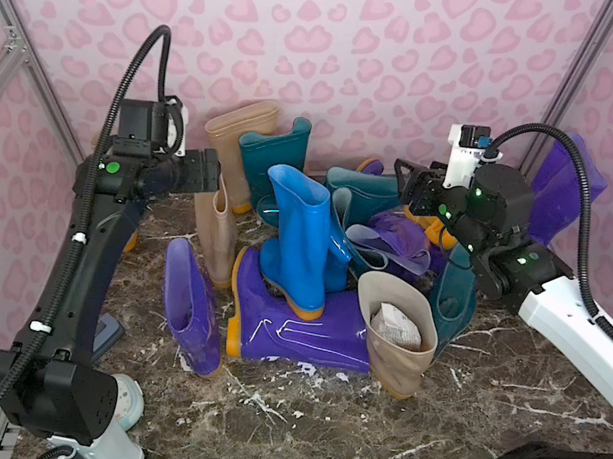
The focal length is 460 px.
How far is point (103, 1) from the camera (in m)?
0.921
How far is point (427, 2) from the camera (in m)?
0.932
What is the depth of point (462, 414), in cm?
84.1
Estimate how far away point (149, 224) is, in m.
1.142
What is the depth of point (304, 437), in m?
0.818
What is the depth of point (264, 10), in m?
0.943
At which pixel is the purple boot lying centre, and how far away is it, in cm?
(261, 326), 87.7 cm
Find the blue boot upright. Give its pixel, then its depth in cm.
(305, 261), 81.0 cm
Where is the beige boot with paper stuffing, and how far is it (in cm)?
(399, 311), 74.7 cm
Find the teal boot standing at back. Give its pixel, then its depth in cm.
(261, 152), 94.2 cm
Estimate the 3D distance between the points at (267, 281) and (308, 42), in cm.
52.3
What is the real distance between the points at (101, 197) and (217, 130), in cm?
47.2
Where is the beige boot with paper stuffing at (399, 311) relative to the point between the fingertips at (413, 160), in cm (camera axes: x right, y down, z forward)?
-2.3, 24.7, -0.1
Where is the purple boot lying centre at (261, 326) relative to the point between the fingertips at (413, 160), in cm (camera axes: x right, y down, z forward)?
-25.3, 30.3, 12.9
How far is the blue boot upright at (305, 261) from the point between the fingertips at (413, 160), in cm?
25.1
